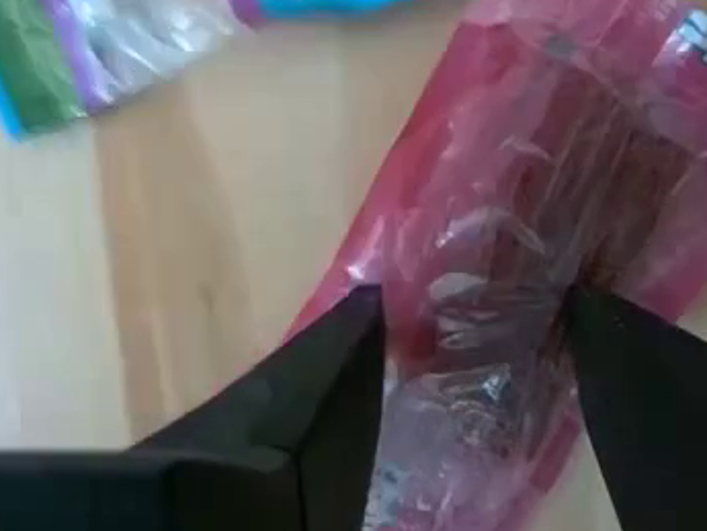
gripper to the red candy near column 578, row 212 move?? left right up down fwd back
About 1 cm right, 2 cm up and 0 cm forward.
